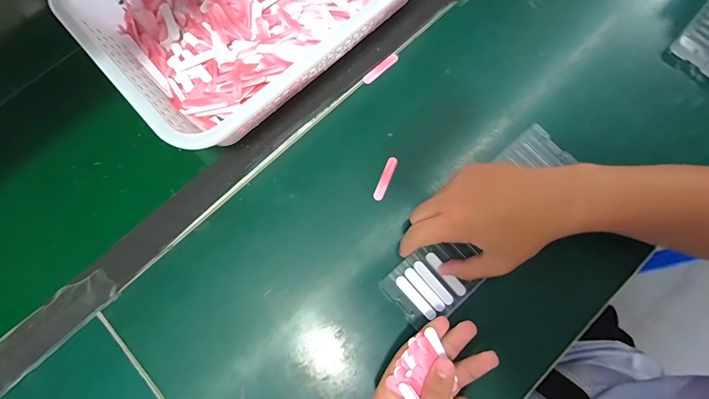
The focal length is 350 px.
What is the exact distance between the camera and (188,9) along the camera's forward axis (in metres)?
0.41

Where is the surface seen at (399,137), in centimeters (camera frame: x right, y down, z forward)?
(5.1, -6.9, 40.0)

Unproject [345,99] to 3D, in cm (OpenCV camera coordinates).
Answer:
(-1.0, -11.6, 41.1)

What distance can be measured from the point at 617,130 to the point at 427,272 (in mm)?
277

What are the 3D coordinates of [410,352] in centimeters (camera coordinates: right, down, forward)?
(4.8, 13.0, 30.2)

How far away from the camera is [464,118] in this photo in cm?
40.8

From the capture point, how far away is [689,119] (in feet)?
1.35

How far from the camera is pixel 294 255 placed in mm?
372

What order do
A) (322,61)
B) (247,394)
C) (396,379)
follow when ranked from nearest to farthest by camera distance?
(396,379), (247,394), (322,61)

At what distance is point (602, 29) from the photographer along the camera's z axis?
1.427ft

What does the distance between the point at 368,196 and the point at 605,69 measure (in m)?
0.32

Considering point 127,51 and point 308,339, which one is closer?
point 308,339

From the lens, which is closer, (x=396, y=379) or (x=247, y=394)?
(x=396, y=379)

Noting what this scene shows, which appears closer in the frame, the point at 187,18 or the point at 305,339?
the point at 305,339

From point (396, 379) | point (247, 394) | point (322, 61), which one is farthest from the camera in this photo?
point (322, 61)

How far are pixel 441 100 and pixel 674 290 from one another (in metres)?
0.94

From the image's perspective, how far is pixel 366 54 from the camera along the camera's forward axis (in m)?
0.42

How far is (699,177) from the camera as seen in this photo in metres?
0.30

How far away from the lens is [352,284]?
14.28 inches

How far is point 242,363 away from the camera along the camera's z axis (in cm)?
34.7

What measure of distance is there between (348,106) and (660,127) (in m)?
0.36

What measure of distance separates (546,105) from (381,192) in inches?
8.55

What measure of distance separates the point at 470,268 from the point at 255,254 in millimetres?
214
